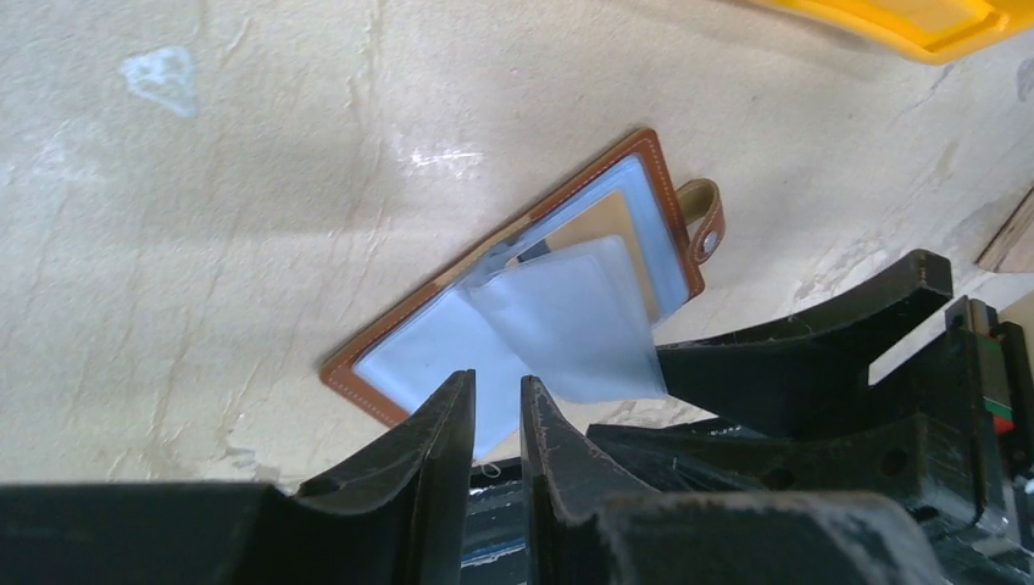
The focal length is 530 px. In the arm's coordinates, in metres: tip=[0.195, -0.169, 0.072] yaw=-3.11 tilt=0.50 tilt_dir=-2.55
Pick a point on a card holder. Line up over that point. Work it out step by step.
Card holder: at (432, 322)
Spot straight below the gripper: (429, 271)
Error right in the image ~ -0.003 m
Error up in the image ~ -0.018 m
Image right, in the arm's axes = (cos(yaw), sin(yaw)) = (cos(-3.11), sin(-3.11)) = (-1.000, -0.032)
Image up, in the arm's axes = (-sin(yaw), cos(yaw)) = (0.032, -1.000)
Move = error right * image right + error up * image up = -0.003 * (-1.000, -0.032) + (-0.018) * (0.032, -1.000) = (0.002, 0.018) m
Target = tip + move = (0.195, -0.169) + (0.002, 0.018) = (0.197, -0.151) m
Distance to move = sqrt(0.002**2 + 0.018**2) = 0.018 m
Lined up already (within 0.02 m)? 0.018 < 0.02, so yes
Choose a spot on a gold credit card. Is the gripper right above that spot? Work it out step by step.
Gold credit card: at (605, 219)
Spot straight below the gripper: (429, 271)
Error right in the image ~ 0.071 m
Error up in the image ~ 0.013 m
Image right, in the arm's axes = (cos(yaw), sin(yaw)) = (cos(-3.11), sin(-3.11)) = (-1.000, -0.032)
Image up, in the arm's axes = (-sin(yaw), cos(yaw)) = (0.032, -1.000)
Move = error right * image right + error up * image up = 0.071 * (-1.000, -0.032) + 0.013 * (0.032, -1.000) = (-0.071, -0.015) m
Target = tip + move = (0.195, -0.169) + (-0.071, -0.015) = (0.124, -0.184) m
Distance to move = sqrt((-0.071)**2 + (-0.015)**2) = 0.073 m
Lined up (within 0.02 m)? 0.073 >= 0.02, so no
